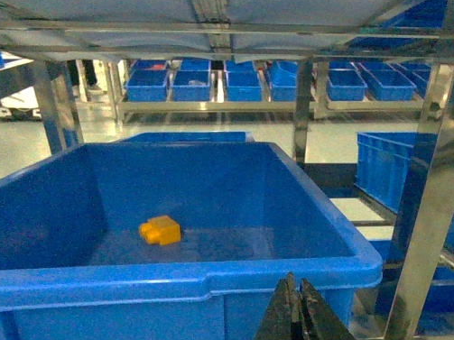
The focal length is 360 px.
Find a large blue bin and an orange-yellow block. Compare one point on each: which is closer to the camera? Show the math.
Large blue bin: pixel (93, 323), depth ≈ 22.0 cm
Orange-yellow block: pixel (161, 230), depth ≈ 62.6 cm
Depths: 22.0 < 62.6
Closer: large blue bin
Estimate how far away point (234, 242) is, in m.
0.645
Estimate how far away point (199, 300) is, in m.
0.212
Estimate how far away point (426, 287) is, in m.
0.383
